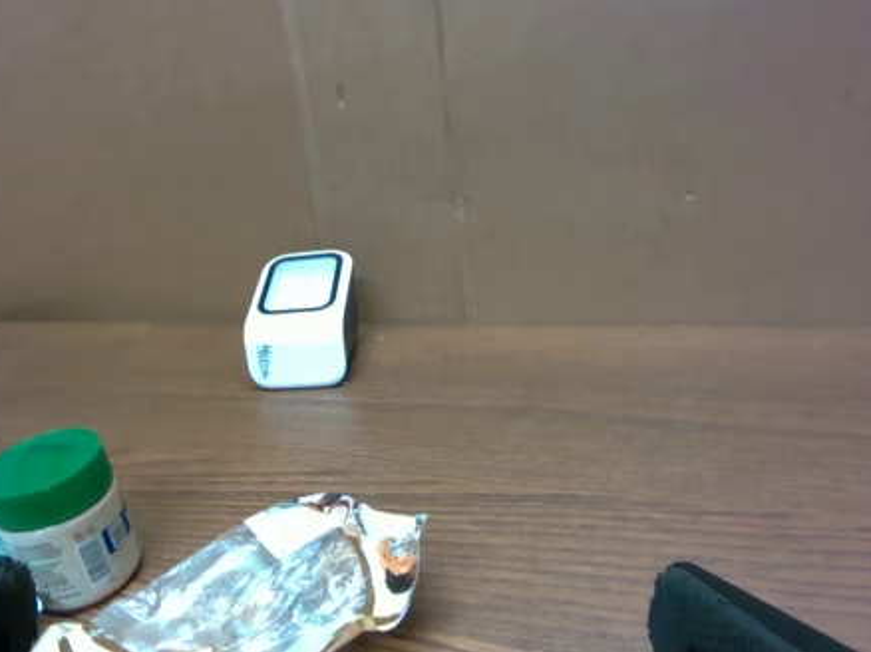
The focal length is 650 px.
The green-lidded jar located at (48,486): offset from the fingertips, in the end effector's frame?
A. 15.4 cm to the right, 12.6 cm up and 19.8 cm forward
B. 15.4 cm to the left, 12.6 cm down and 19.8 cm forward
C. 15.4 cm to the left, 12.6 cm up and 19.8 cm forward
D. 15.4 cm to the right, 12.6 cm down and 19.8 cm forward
B

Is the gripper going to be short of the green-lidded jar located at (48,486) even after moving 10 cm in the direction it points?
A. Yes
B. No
A

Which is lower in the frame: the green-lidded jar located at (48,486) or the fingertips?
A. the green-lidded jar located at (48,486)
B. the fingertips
B

